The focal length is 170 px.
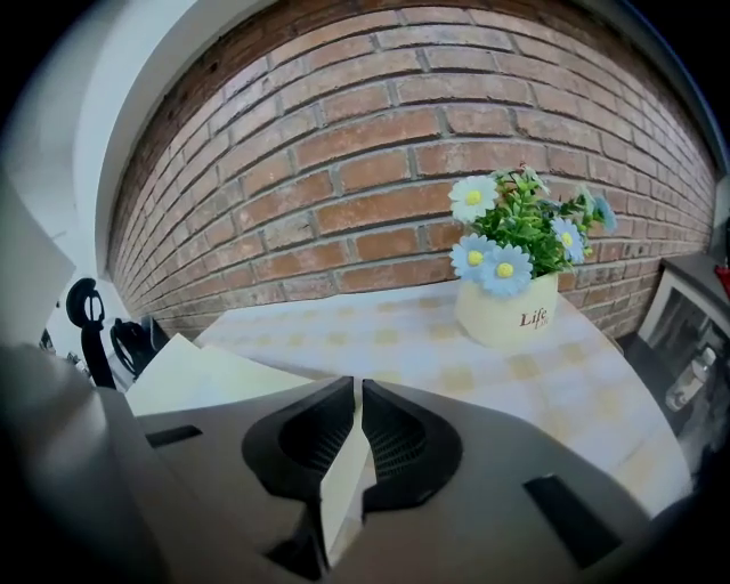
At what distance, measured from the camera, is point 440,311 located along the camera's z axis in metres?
0.24

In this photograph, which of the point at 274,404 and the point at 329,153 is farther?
the point at 329,153

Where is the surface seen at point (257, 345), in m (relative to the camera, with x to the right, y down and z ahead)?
(-0.193, 0.096, 0.281)

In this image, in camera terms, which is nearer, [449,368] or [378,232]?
[449,368]

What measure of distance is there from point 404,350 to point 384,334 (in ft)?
0.13

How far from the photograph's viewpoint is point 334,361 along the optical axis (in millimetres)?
215

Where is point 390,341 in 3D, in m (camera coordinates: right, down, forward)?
(0.037, 0.065, 0.221)

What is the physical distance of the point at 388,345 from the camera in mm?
217

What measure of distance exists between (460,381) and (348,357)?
13.3 centimetres

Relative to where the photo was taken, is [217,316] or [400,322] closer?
[400,322]

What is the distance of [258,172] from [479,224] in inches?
14.34

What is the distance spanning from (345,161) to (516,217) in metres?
0.25

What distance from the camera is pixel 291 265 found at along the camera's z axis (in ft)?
1.11

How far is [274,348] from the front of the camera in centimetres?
26.3

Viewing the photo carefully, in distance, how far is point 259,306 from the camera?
41.0 cm

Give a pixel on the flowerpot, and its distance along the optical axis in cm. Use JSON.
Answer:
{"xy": [509, 308], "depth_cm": 13.8}

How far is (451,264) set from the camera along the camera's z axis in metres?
0.28

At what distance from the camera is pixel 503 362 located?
0.469 feet
